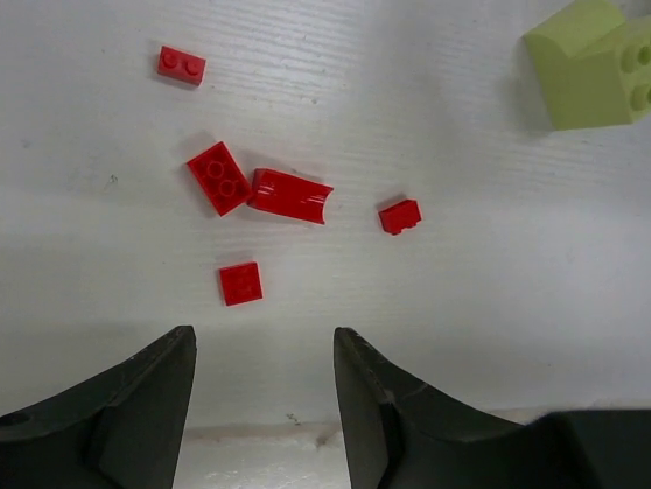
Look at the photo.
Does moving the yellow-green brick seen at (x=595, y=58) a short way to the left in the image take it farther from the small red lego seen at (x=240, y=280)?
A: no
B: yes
A: no
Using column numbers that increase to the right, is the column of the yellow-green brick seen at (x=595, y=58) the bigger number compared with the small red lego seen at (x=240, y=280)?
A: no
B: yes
B: yes
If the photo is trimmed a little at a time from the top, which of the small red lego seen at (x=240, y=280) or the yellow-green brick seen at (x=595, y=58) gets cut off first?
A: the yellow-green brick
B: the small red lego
A: the yellow-green brick
